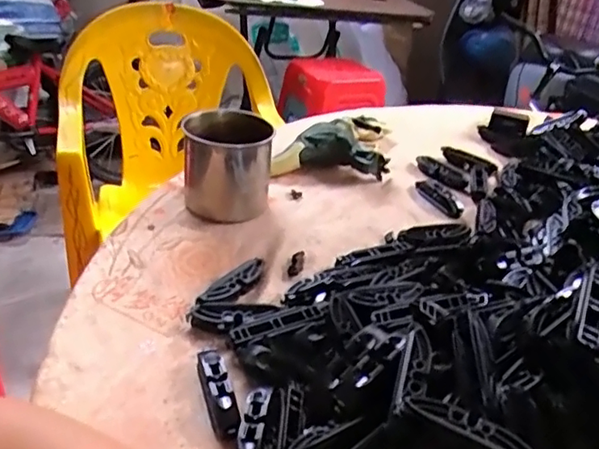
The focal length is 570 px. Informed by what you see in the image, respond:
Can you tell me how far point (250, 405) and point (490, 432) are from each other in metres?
0.15

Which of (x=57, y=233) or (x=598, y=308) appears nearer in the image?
(x=598, y=308)

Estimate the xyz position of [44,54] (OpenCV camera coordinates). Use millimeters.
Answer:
(-858, -572, 1917)

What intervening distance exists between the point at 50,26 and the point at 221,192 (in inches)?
95.43

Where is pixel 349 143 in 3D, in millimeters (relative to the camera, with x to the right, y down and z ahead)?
(63, -101, 709)

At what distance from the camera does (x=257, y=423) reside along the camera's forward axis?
36.0cm

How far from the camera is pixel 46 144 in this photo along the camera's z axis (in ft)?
6.46

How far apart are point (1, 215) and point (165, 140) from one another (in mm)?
632

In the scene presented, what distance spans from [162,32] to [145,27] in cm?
6.3

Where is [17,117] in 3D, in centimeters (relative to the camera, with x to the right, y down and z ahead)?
(-90.7, -34.4, 182.9)

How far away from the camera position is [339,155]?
0.71 m

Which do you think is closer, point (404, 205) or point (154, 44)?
point (404, 205)

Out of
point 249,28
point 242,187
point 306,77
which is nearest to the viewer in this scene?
point 242,187

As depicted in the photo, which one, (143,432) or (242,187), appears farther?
(242,187)

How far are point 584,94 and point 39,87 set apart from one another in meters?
1.93

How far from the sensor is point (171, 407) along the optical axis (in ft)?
1.27

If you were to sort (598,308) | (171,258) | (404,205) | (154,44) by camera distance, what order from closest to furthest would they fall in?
(598,308)
(171,258)
(404,205)
(154,44)

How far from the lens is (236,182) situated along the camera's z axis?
58.7 centimetres

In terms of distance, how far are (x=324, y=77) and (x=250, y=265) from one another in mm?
1645

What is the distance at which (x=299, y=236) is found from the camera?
1.903 ft

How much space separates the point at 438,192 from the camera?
0.67m

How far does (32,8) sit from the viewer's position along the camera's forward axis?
229.7 centimetres

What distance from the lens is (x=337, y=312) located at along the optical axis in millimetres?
430
